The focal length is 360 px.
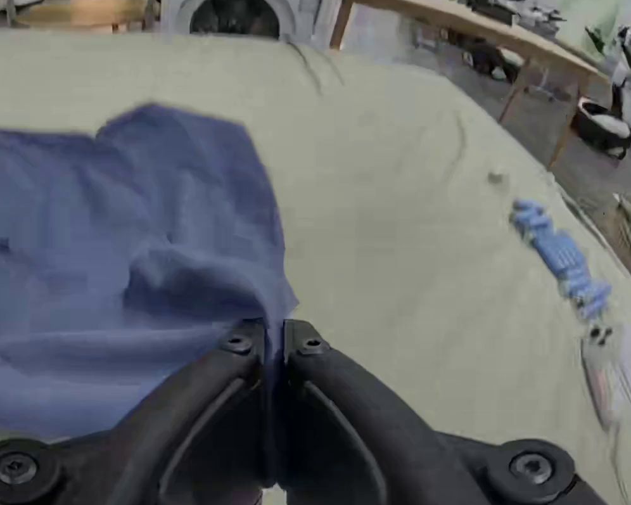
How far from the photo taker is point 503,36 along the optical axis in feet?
4.078

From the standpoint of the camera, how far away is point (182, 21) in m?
1.055

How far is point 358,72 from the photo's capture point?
0.770 meters

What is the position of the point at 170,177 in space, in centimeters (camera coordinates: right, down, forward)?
(-15.5, -7.7, 35.7)

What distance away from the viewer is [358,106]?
24.76 inches

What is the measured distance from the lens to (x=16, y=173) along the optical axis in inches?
11.72

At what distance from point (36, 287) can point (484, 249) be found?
0.484m

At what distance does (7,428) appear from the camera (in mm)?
141

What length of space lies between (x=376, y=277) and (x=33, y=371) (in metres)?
0.301

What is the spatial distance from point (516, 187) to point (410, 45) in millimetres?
3985

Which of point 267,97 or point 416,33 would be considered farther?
point 416,33

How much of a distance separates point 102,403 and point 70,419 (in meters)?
0.021

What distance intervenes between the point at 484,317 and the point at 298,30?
122.8cm

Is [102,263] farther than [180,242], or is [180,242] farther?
[180,242]

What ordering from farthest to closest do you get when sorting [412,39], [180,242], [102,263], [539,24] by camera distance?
[412,39] > [539,24] > [180,242] > [102,263]

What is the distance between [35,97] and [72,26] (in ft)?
3.456

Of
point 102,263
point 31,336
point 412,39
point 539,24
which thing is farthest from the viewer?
point 412,39

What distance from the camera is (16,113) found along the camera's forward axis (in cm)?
38.0

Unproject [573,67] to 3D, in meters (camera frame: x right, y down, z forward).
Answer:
(1.364, -0.830, 1.375)

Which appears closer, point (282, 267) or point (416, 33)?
point (282, 267)

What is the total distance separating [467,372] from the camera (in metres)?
0.310

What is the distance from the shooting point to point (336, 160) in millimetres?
487

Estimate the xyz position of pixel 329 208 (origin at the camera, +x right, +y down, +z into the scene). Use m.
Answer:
(0.017, -0.051, 0.415)
